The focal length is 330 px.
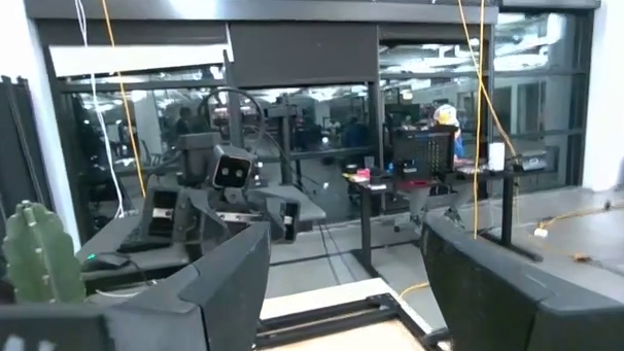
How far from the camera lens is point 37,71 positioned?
2.87 m

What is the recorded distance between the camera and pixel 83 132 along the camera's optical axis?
3.27m

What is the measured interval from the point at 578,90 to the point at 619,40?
66.7 cm

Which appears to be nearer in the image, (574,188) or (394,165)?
(394,165)

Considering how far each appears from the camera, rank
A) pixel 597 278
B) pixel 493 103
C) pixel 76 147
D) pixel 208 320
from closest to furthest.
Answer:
pixel 208 320
pixel 597 278
pixel 76 147
pixel 493 103

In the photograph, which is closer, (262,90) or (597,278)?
(597,278)

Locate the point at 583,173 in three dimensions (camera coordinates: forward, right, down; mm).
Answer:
(4414, 3705, -28)

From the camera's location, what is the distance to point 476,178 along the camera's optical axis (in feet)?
8.21

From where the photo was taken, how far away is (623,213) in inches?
141.65

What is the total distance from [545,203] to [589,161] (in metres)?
1.00

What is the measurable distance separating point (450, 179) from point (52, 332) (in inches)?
103.12

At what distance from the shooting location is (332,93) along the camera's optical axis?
3.66m

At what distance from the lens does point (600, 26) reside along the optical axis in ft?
13.46

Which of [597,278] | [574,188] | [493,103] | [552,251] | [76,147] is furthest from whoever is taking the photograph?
[574,188]

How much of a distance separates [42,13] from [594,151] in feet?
20.54

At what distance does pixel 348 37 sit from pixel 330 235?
2.09 m

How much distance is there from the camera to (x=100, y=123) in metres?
3.27

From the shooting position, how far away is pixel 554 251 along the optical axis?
2.81m

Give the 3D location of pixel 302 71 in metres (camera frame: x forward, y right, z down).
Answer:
(3.398, -0.096, -1.060)

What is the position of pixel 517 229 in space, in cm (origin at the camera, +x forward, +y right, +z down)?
(339.4, 214.1, 55.7)

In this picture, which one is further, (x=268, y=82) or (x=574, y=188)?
(x=574, y=188)

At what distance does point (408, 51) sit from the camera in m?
3.79

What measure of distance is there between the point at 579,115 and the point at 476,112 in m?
1.66
